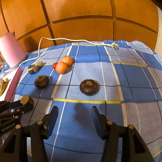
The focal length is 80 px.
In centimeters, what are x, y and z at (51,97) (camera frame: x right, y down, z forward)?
(-7.7, 4.1, 18.4)

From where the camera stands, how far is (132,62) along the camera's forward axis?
0.817ft

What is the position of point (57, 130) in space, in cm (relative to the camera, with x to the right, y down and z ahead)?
(-4.5, 9.8, 12.3)

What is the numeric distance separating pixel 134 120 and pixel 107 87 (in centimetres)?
10.6

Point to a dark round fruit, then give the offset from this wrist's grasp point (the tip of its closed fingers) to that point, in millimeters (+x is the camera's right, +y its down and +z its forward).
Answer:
(89,87), offset (27, -33, 43)

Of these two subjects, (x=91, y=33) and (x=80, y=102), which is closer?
(x=80, y=102)

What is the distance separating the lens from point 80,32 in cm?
39.2

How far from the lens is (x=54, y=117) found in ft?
0.282

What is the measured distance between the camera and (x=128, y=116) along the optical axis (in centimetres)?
12.7

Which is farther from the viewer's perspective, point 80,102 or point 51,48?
point 51,48

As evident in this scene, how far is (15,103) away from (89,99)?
0.194 metres

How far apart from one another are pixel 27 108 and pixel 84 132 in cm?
13.8

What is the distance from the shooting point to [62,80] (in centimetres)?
22.2

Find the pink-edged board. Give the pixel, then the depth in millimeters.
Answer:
(16,77), 239 millimeters

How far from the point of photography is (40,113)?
0.496 ft

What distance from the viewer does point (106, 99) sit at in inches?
6.46

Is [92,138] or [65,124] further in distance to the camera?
[65,124]

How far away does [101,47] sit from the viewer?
34.9cm

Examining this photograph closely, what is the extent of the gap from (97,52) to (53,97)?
0.838 feet
